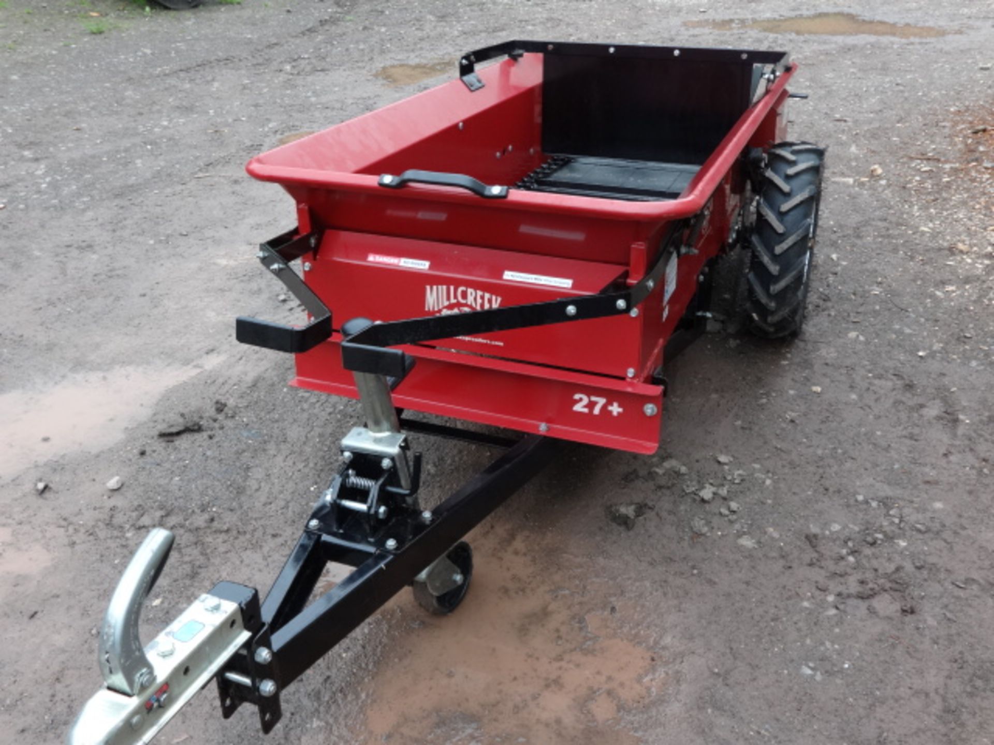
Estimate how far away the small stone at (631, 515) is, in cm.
317.4
